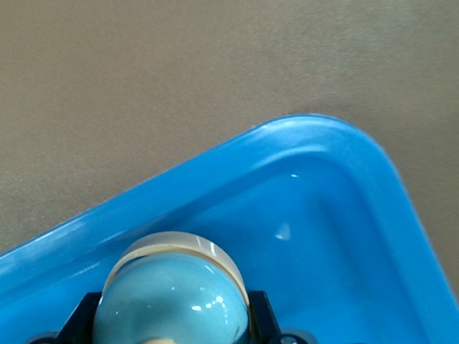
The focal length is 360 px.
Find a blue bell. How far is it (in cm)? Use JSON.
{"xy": [172, 323], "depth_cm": 11.5}
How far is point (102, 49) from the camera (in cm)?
16.0
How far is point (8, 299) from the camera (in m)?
0.169
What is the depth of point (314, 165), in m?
0.144
